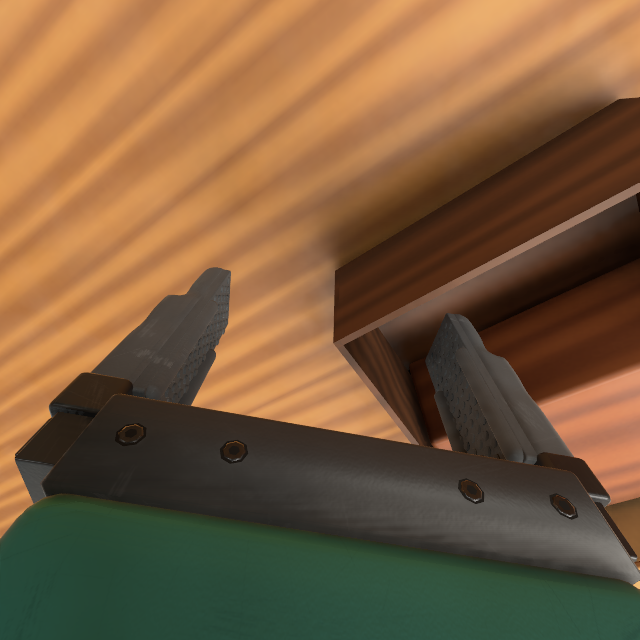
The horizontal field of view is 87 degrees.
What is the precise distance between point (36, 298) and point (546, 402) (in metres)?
0.315

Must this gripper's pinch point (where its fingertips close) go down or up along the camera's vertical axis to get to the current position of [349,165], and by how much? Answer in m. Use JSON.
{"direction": "up", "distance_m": 0.082}

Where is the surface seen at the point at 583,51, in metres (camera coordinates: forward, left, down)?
(0.151, -0.119, -0.121)

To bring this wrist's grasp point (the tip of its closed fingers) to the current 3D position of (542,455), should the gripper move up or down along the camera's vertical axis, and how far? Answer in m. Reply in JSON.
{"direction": "down", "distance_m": 0.035}

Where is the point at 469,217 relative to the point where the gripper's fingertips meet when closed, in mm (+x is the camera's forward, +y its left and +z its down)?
(3, -63, -47)

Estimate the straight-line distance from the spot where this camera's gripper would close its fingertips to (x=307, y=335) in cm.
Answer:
8.5

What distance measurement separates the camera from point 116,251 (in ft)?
0.692

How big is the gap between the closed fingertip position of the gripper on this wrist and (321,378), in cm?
11.2

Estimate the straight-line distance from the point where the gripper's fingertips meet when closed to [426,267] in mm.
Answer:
46

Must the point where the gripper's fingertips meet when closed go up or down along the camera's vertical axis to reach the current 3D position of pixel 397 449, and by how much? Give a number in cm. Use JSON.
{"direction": "down", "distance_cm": 2.6}

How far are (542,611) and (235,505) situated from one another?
45mm

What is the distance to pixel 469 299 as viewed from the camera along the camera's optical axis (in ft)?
0.698

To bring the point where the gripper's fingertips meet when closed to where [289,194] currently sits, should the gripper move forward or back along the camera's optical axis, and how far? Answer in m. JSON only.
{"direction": "forward", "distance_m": 0.035}

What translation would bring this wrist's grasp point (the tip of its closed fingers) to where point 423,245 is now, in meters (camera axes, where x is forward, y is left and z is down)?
(0.009, -0.044, -0.035)

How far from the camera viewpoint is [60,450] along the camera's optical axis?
6.4 centimetres

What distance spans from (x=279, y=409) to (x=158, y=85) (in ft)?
0.729

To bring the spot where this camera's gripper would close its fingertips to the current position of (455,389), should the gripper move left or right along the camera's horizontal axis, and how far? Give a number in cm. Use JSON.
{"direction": "right", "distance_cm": 4.4}

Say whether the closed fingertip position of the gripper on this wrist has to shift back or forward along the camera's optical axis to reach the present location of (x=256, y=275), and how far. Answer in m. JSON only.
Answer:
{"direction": "forward", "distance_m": 0.061}

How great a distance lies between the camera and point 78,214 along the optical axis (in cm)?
20.0

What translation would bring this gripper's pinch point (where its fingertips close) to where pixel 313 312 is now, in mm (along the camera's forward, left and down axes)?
(73, 11, -4)
